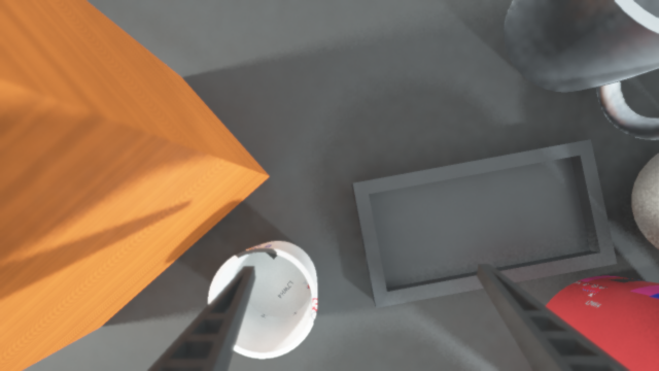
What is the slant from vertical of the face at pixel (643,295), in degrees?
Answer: 4
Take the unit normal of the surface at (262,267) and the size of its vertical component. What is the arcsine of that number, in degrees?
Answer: 90
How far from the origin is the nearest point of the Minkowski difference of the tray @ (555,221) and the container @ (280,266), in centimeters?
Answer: 2.8
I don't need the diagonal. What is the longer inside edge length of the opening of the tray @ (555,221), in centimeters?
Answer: 11.2
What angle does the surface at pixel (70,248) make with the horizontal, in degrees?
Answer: 90
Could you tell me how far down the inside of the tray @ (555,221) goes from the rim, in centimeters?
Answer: 0.8
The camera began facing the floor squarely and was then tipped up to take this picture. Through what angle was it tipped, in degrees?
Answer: 2
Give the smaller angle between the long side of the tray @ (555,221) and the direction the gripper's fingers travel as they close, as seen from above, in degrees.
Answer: 10
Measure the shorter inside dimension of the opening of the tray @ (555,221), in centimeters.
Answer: 5.1
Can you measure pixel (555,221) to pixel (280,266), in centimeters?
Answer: 15.1
